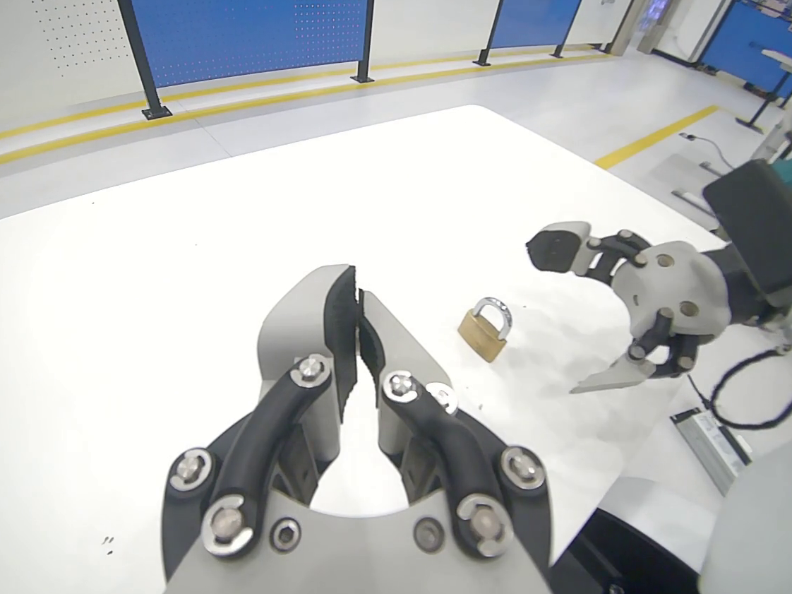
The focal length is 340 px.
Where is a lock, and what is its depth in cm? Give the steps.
Position in the image: (484, 329)
Edge pixels: (469, 310), (506, 342)
Apparent span = √((506 - 469)² + (342 - 310)²) = 49 px
Real span ≈ 4.3 cm
Distance = focal length · real span / apparent span = 340 · 4.3 / 49 = 29.8 cm
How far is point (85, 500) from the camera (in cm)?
21.8
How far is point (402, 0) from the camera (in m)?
2.300
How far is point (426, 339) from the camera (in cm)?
33.3
